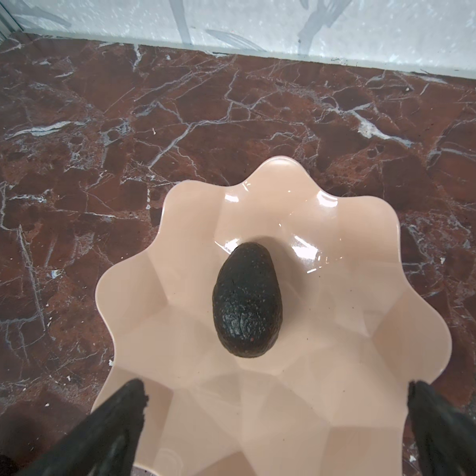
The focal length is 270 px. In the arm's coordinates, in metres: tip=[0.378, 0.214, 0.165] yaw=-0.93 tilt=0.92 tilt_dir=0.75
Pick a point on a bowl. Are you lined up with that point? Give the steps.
Bowl: pixel (302, 410)
Spot straight below the gripper: (292, 383)
Offset right in the image ~ 0.007 m
Offset up in the image ~ -0.018 m
Image right, in the arm's axes = (cos(yaw), sin(yaw)) = (cos(-0.93), sin(-0.93)) = (0.598, -0.802)
Image up, in the arm's axes = (-sin(yaw), cos(yaw)) = (0.802, 0.598)
Move = offset right * image right + offset up * image up = 0.007 * (0.598, -0.802) + (-0.018) * (0.802, 0.598) = (-0.010, -0.016) m
Target = tip + move = (0.378, 0.214) + (-0.010, -0.016) = (0.368, 0.198) m
Length of the move = sqrt((-0.010)**2 + (-0.016)**2) = 0.019 m
Lined up (within 0.02 m)? 0.019 < 0.02, so yes
